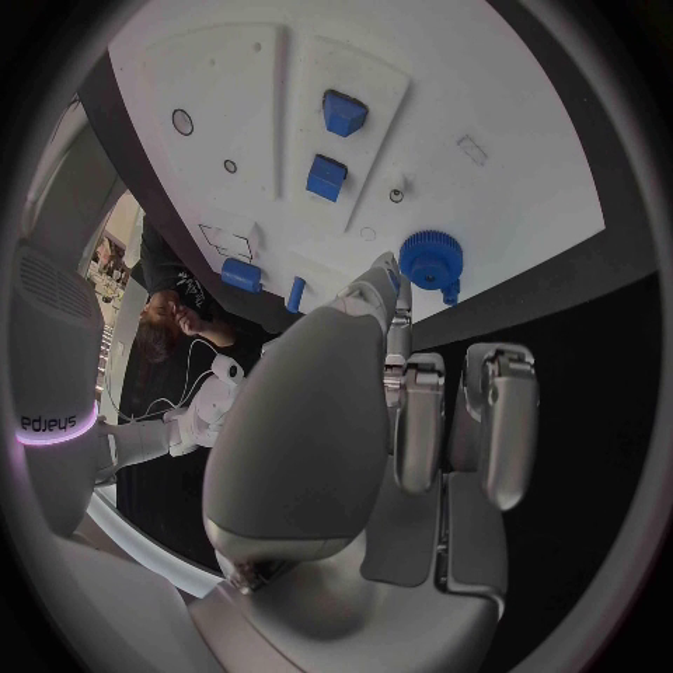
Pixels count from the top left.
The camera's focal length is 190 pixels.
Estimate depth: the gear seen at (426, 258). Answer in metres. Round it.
0.15
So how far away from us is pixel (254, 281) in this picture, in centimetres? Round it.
27
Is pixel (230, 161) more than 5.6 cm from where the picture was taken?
yes
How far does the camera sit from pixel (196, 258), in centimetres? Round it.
32
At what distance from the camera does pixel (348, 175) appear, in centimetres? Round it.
11
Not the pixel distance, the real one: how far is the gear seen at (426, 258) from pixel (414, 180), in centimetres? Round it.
6
